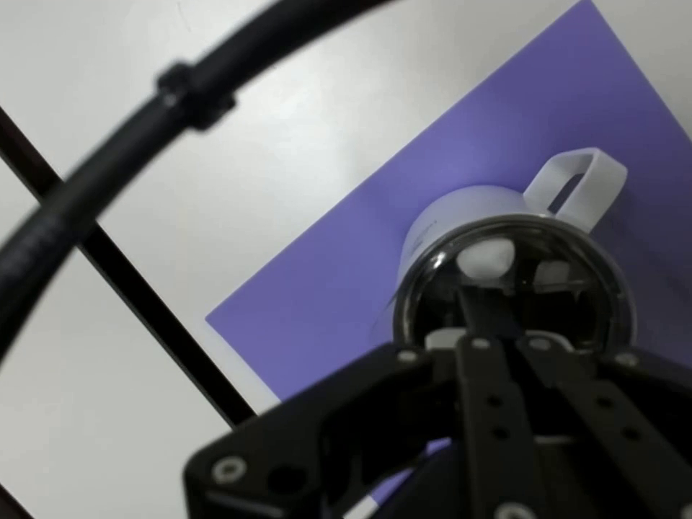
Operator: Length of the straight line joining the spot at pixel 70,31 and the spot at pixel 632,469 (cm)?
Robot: 30.9 cm.
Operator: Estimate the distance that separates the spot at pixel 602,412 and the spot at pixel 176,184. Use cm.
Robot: 25.0 cm.
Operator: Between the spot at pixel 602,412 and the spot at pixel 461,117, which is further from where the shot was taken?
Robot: The spot at pixel 461,117.
